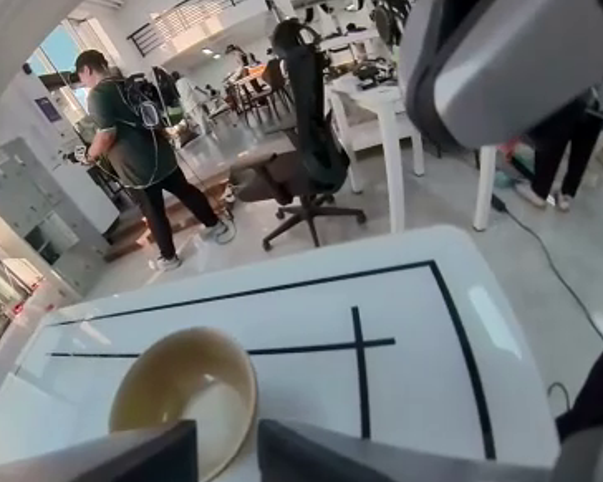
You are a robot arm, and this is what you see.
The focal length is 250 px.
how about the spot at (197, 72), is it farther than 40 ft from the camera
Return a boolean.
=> false
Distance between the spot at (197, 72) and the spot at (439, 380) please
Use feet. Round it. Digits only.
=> 27
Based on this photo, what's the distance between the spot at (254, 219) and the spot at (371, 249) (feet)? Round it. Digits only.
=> 6
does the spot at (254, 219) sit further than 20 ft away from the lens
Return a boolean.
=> false
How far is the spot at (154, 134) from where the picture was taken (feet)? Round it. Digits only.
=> 5
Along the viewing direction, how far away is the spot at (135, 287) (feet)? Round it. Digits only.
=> 6
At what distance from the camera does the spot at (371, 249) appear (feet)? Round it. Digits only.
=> 1
